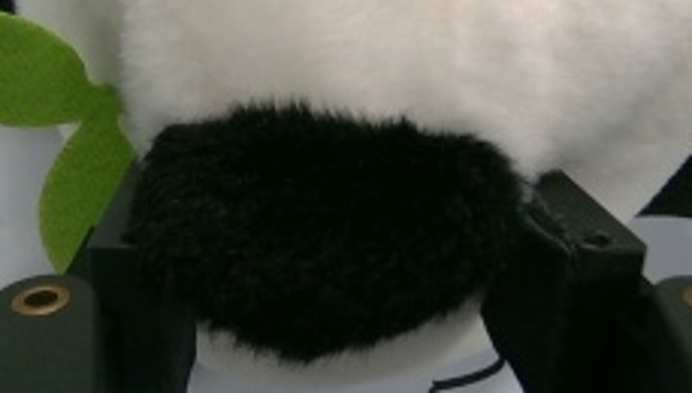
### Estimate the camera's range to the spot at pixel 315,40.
7 cm

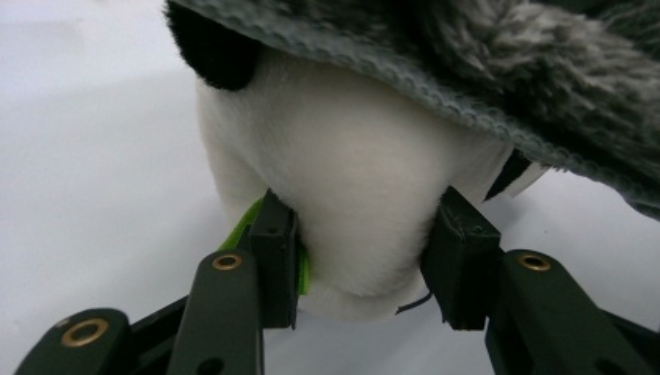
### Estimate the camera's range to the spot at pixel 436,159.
8 cm

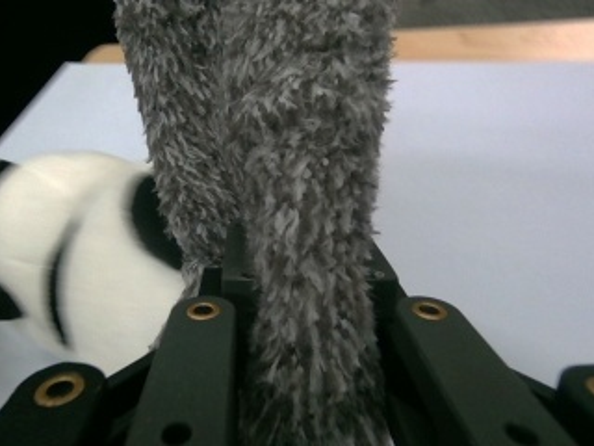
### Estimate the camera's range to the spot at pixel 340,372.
7 cm

